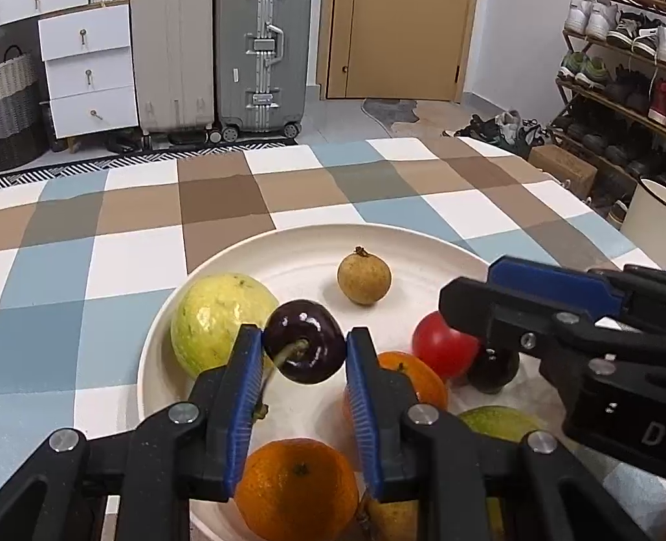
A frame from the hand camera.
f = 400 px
Prompt: The point at (424,34) vs the point at (294,233), which is nearer the lens?
Response: point at (294,233)

Prompt: Checking: how far is the point at (478,26) from the point at (424,34)? In feet, please. Roughly is fine.
Response: 2

Prompt: Camera distance of the point at (367,18)? In feet, please. Roughly is fine.
Response: 8

